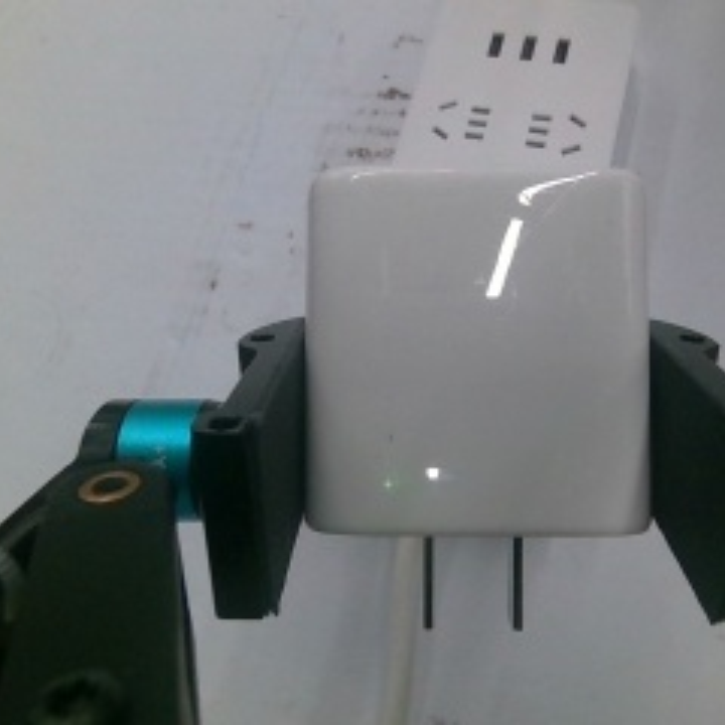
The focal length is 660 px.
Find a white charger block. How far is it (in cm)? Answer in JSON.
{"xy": [478, 339], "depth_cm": 9.1}
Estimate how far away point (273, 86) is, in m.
0.33
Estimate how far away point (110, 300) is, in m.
0.30
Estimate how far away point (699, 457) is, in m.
0.08
